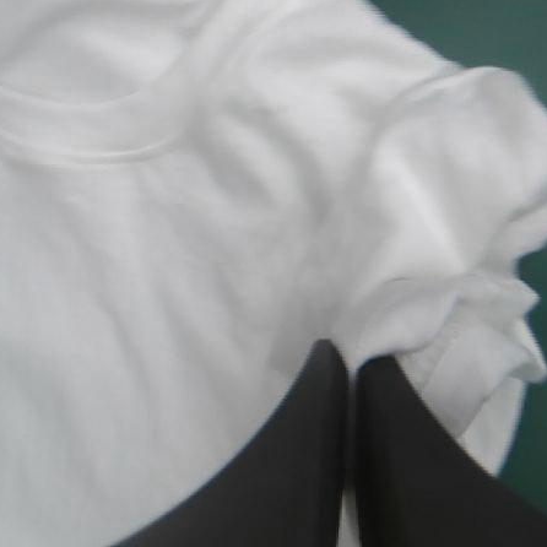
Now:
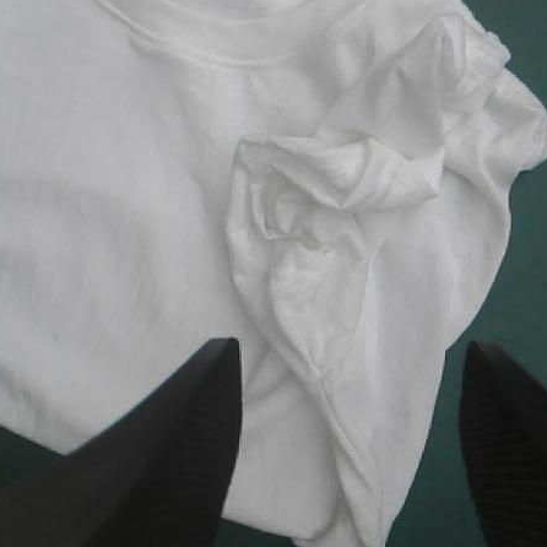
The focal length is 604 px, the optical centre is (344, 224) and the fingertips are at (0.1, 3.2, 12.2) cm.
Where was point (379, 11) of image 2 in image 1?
[258, 61]
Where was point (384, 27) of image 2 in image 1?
[274, 80]
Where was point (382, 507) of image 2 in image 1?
out of view
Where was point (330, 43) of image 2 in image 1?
[211, 113]
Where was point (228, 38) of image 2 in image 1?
[101, 128]
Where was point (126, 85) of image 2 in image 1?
[3, 205]
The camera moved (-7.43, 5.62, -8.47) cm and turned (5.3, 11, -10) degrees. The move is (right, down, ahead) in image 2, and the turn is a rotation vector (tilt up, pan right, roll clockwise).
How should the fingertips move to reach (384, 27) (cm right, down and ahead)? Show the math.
Match in image 1: (274, 80)
Lens distortion: small
Corrected for the turn = (274, 80) rotated by (-5.3, -11, 10) degrees = (178, 113)
Disparity in x = 178 - 384 = -206 px
Pixels from centre = 178 - 344 = -166 px
Depth = (focal length · move right - pixels from centre · move ahead) / disparity = (604 · (-7.43) - (-166) · (-8.47)) / (-206) = (-4487.72 - 1406.02) / (-206) = -5893.74 / (-206) = 28.6 cm
Right of the camera = (x - centre x) · depth / focal length = (384 - 344) · 28.6 / 604 = 1.9 cm
Down from the camera = (y - centre y) · depth / focal length = (27 - 224) · 28.6 / 604 = -9.3 cm
From the fingertips = (right, down, depth) - fingertips = (1.9, -9.3, 28.6) - (0.1, 3.2, 12.2) = (1.8, -12.5, 16.4) cm
Between the fingers? no
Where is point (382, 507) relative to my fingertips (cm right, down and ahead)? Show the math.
Match in image 1: out of view, so can't triangulate
Estimated depth ≈ 28.8 cm
Right of the camera = (x - centre x) · depth / focal length = (382 - 344) · 28.8 / 604 = 1.8 cm
Down from the camera = (y - centre y) · depth / focal length = (507 - 224) · 28.8 / 604 = 13.5 cm
From the fingertips = (right, down, depth) - fingertips = (1.8, 13.5, 28.8) - (0.1, 3.2, 12.2) = (1.7, 10.3, 16.6) cm
Between the fingers? no
